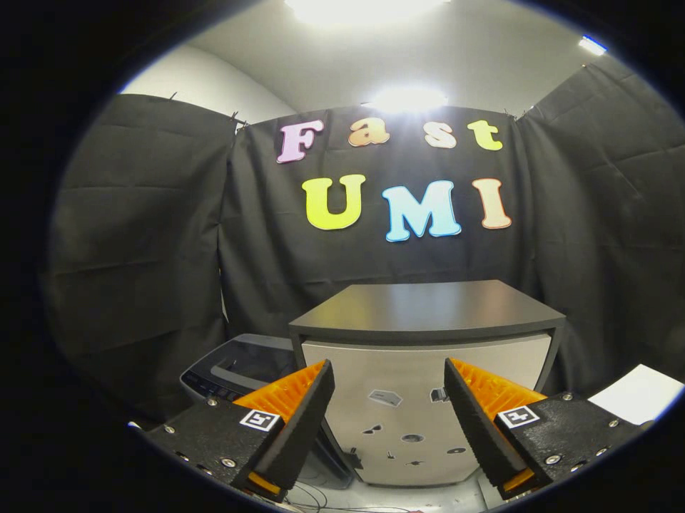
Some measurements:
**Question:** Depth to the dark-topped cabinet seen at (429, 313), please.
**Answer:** Somewhere near 12.3 inches.

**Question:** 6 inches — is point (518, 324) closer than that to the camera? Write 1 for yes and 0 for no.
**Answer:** 0

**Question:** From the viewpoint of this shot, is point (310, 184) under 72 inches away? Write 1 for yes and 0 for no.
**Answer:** 1

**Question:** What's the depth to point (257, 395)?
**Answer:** Roughly 3.8 inches from the viewpoint.

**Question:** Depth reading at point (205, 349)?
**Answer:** Roughly 37.4 inches.

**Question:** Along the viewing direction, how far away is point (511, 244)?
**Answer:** It's about 34.9 inches away.

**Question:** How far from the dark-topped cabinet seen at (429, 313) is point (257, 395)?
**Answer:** ~10.9 inches

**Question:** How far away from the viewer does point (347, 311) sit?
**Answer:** Its depth is about 14.1 inches.

